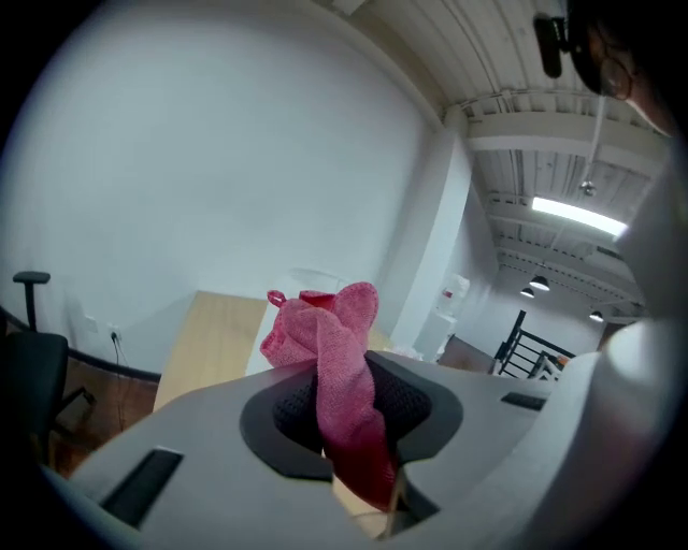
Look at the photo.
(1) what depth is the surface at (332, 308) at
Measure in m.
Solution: 0.108 m
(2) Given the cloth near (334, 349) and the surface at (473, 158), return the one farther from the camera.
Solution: the surface at (473, 158)
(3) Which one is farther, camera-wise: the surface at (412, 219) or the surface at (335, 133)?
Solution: the surface at (412, 219)
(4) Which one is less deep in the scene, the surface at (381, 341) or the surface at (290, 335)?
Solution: the surface at (290, 335)
